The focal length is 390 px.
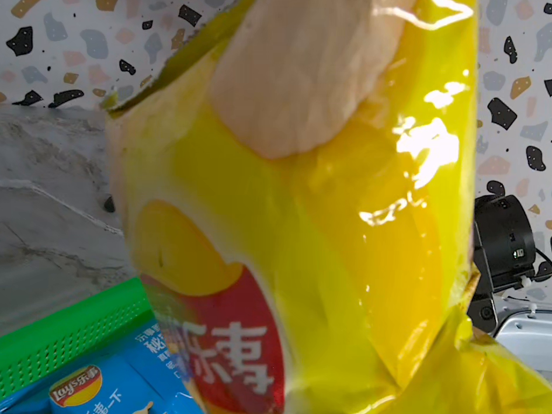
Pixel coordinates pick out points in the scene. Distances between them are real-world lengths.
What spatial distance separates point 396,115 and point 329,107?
0.037 feet

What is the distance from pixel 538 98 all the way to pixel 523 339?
53.6 centimetres

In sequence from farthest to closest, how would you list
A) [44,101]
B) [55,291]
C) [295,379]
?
[44,101], [55,291], [295,379]

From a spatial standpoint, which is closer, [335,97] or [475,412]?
[335,97]

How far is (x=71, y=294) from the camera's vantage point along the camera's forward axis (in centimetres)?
46.9

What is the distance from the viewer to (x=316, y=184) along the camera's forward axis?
67 mm

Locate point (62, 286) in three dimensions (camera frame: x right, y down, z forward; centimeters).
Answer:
(-23.6, 8.6, 46.7)

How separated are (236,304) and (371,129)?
0.043 meters

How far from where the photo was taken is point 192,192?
0.258 ft

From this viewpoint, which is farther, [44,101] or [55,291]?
[44,101]

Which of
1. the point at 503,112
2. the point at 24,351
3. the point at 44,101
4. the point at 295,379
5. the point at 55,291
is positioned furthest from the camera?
the point at 503,112

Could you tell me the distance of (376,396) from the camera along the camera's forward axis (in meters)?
0.082

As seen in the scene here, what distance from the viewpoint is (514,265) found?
0.282 m

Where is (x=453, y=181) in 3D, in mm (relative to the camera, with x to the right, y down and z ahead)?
(34, -4, 72)

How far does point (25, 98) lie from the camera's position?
2.091ft

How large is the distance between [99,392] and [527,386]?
1.107 feet

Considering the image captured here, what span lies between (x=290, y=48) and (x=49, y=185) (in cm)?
56.4

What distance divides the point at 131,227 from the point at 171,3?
0.676m

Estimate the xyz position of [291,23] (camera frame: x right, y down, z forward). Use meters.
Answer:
(0.003, -0.027, 0.066)

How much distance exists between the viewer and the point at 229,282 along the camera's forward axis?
8.1 cm

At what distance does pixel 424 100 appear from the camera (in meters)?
0.065

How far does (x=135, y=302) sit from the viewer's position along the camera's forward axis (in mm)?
413

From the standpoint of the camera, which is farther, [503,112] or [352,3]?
[503,112]
